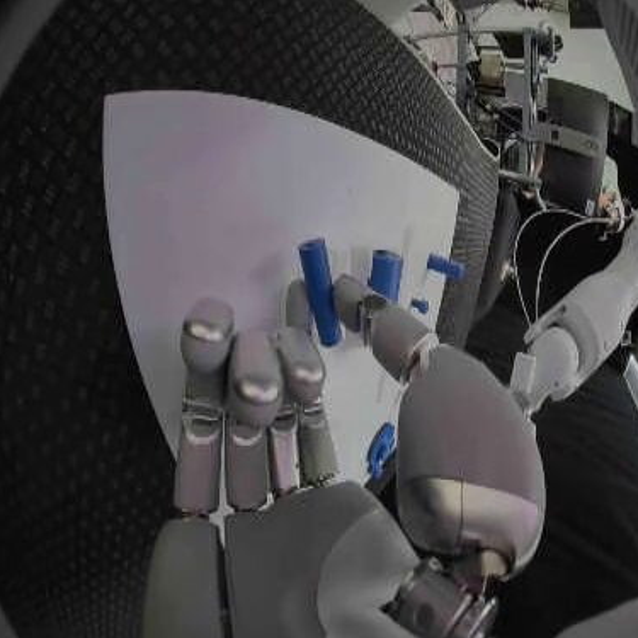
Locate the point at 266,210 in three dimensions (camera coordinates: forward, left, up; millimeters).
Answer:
(116, 28, 46)

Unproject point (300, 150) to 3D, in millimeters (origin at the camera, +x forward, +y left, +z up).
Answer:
(118, 12, 77)

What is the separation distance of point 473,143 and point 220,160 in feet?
1.34

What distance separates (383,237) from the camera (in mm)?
184

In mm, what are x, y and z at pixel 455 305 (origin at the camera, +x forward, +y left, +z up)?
(416, -276, 28)

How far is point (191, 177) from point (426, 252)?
0.24 meters

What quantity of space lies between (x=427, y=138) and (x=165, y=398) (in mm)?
288

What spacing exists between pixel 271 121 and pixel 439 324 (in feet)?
1.21

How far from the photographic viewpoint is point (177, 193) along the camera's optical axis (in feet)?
0.28

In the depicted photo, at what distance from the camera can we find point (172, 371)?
103mm

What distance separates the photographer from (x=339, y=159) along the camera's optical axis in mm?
136

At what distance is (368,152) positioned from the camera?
15.0cm

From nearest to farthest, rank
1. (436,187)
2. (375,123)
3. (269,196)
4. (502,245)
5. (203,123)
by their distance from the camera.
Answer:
(203,123)
(269,196)
(375,123)
(436,187)
(502,245)

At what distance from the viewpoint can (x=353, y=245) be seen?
16.4 centimetres

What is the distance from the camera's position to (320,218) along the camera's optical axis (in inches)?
5.51

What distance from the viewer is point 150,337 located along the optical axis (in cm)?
9.2

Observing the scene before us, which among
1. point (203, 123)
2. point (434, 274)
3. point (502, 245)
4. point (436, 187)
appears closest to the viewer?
point (203, 123)

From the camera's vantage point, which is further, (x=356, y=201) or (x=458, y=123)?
(x=458, y=123)

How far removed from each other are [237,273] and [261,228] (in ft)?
0.07

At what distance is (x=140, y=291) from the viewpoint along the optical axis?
85mm

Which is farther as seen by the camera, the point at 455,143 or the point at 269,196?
the point at 455,143

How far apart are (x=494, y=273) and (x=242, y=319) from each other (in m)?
1.45
